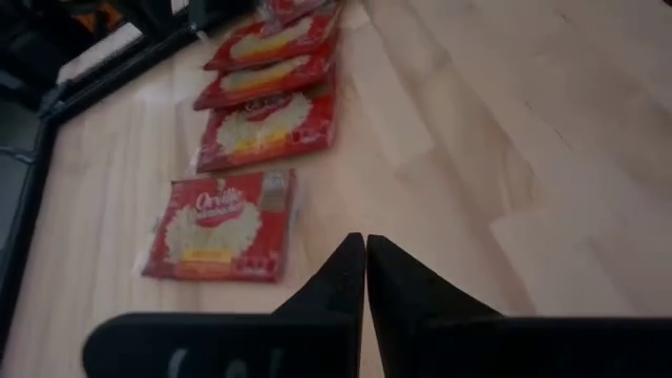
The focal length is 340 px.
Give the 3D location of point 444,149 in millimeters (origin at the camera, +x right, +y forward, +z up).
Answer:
(86, 274, 34)

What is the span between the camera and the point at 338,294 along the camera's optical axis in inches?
2.61

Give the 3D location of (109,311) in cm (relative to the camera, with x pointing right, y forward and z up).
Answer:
(-23.1, 34.1, -12.1)

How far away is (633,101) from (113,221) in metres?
0.51

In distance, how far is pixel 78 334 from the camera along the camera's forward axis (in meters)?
0.34

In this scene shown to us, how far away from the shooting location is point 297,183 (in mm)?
319

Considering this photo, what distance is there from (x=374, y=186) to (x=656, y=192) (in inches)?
7.23

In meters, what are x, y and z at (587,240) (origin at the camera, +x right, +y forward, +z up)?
(0.156, 0.211, -0.031)

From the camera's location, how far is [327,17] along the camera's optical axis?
0.38 m

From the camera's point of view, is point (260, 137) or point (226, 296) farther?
point (260, 137)

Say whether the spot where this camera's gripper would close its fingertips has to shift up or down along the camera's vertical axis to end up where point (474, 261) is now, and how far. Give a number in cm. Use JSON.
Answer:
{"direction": "down", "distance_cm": 2.9}

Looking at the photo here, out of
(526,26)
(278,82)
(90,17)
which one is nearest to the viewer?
(526,26)

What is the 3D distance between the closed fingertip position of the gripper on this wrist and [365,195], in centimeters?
17.7

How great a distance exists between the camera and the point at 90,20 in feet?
7.18

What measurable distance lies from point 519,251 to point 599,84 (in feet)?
0.47

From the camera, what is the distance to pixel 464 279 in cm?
22.8

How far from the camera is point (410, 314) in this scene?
65mm

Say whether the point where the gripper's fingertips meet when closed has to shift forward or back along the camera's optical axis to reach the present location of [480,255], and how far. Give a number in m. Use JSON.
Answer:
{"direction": "forward", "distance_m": 0.122}

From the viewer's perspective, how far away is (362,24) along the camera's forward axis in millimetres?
376

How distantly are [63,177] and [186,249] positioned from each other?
30.3 cm

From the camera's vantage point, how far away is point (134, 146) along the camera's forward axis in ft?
1.47

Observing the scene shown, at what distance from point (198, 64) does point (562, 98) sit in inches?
17.23

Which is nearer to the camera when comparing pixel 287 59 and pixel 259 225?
pixel 259 225

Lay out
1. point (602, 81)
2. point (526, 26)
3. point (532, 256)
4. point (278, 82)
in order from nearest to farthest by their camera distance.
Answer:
1. point (532, 256)
2. point (602, 81)
3. point (526, 26)
4. point (278, 82)

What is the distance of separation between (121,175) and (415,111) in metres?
0.37

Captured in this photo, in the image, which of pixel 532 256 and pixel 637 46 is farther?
pixel 637 46

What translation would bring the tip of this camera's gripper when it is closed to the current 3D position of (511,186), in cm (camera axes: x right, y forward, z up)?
(11.4, 13.3, 2.3)
